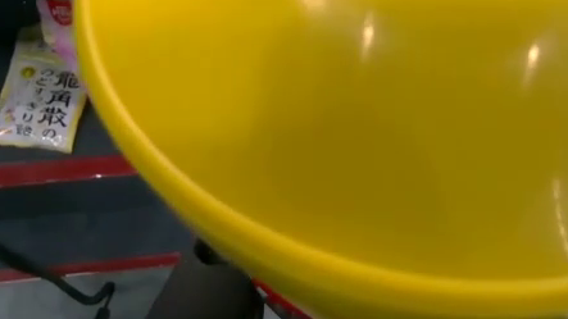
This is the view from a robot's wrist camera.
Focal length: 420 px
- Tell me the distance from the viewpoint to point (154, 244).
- Roughly 1.06 m from the viewpoint.
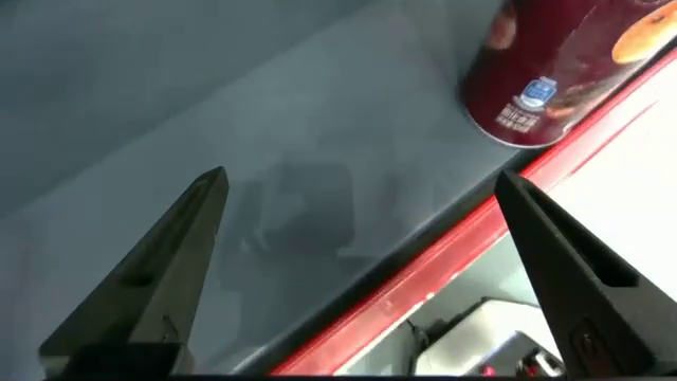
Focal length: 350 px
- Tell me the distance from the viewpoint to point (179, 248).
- Roughly 0.09 m from the viewpoint.
